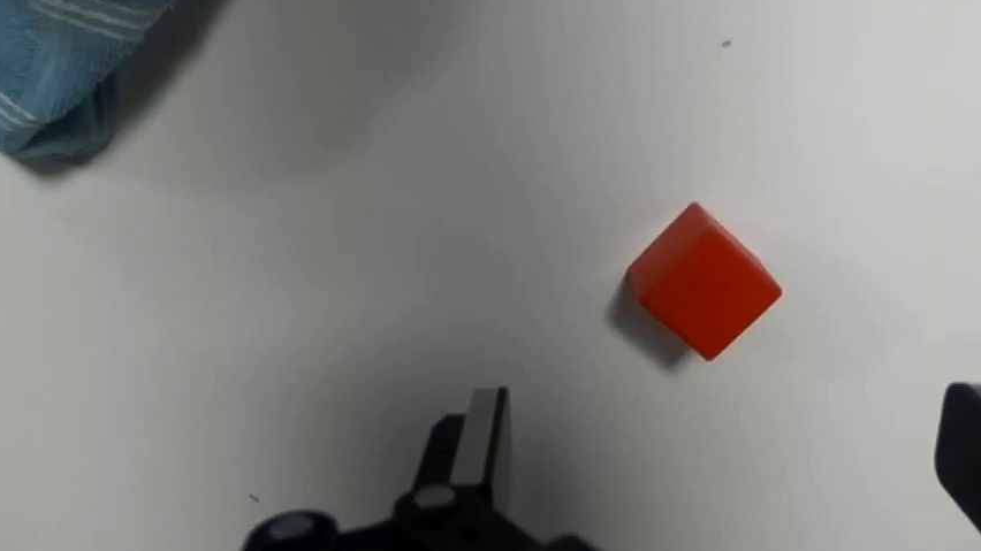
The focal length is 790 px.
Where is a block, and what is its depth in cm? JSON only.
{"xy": [705, 283], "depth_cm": 36.6}
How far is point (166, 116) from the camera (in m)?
0.380
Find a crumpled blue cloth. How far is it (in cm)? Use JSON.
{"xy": [36, 8], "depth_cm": 31.3}
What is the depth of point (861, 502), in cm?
46.7
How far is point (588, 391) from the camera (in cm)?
43.7
